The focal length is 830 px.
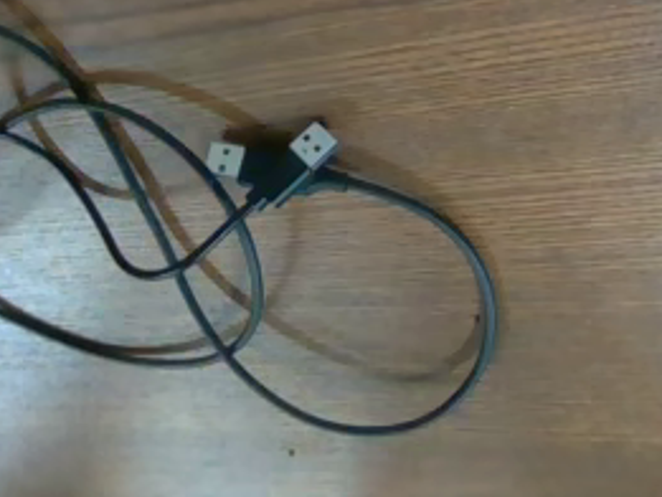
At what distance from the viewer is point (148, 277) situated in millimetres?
329

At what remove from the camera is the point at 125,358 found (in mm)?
359

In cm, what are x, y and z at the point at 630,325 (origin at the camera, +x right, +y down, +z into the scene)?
(10.2, 2.6, 28.1)

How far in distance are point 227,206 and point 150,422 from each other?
0.13m

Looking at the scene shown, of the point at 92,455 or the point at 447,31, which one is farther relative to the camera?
the point at 92,455

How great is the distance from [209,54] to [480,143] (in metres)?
0.09

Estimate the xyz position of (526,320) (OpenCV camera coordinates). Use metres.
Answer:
(0.069, 0.025, 0.291)

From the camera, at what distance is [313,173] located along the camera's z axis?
278 millimetres

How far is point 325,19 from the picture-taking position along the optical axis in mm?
252

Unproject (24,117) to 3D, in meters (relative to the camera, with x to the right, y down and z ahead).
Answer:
(-0.114, -0.049, 0.303)

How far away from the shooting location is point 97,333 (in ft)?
1.17

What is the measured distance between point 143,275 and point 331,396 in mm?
90

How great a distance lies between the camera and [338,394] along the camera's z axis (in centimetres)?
33.6

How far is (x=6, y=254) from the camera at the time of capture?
34.8 centimetres

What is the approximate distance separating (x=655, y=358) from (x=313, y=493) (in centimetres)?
16.4

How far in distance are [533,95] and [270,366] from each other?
157mm

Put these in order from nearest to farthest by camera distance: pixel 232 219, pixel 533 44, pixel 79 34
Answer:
pixel 533 44 → pixel 79 34 → pixel 232 219

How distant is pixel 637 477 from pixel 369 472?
10.8cm

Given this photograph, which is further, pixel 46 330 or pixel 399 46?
pixel 46 330

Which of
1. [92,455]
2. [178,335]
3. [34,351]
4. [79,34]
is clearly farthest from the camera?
[92,455]

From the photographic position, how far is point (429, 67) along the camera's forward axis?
25.1 centimetres

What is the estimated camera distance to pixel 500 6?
0.768ft

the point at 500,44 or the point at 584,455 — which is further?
the point at 584,455
